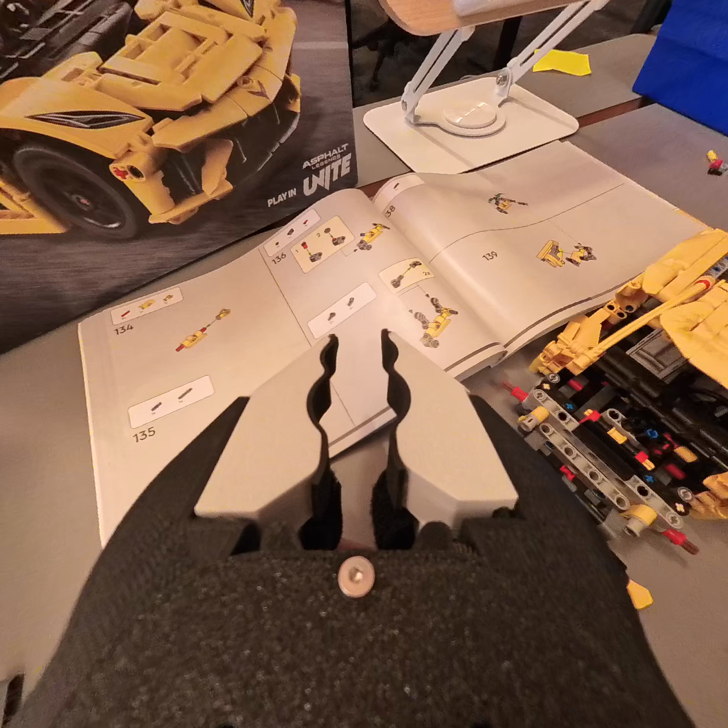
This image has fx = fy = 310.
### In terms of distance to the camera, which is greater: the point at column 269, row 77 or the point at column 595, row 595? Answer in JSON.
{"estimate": "point at column 269, row 77"}

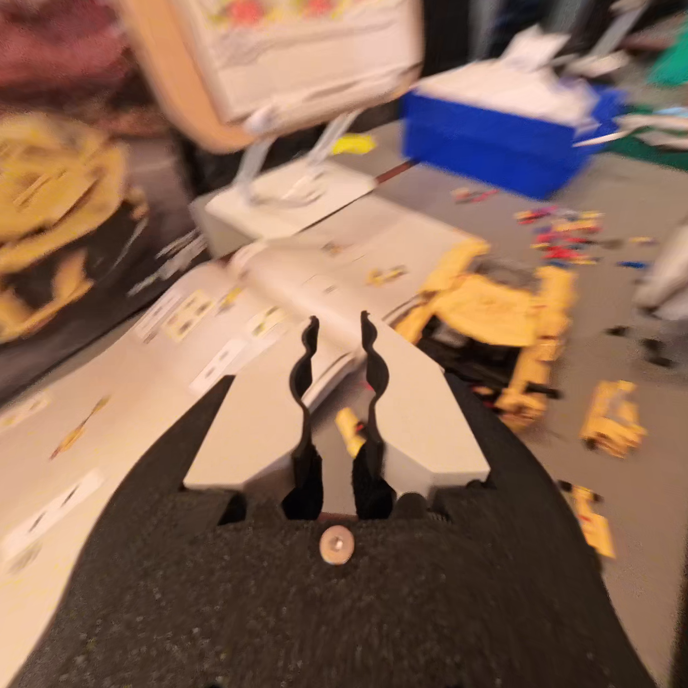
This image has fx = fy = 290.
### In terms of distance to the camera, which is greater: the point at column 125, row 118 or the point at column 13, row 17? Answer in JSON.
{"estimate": "point at column 125, row 118"}

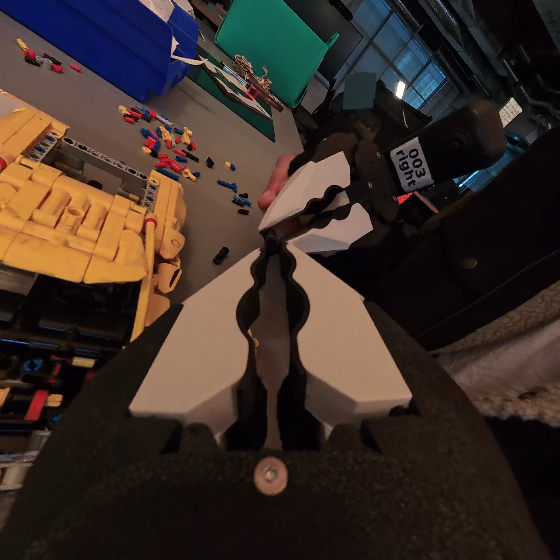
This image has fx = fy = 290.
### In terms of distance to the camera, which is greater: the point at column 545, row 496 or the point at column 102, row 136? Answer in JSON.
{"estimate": "point at column 102, row 136"}

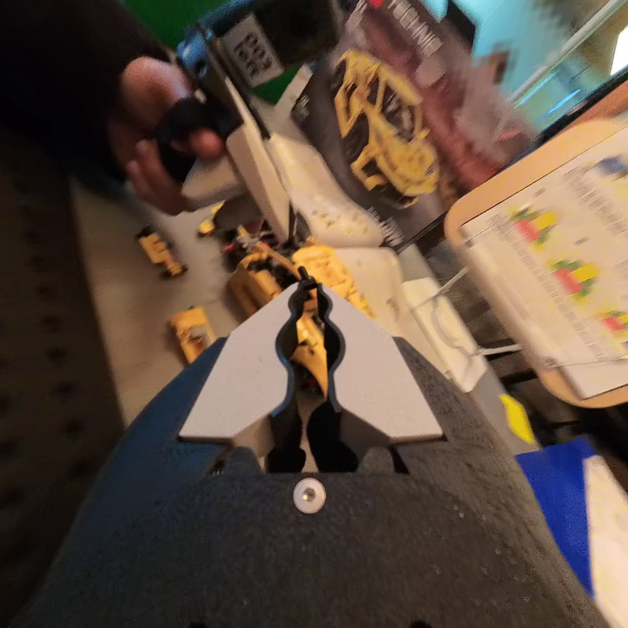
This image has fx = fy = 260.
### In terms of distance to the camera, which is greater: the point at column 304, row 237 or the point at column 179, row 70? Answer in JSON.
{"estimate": "point at column 304, row 237"}

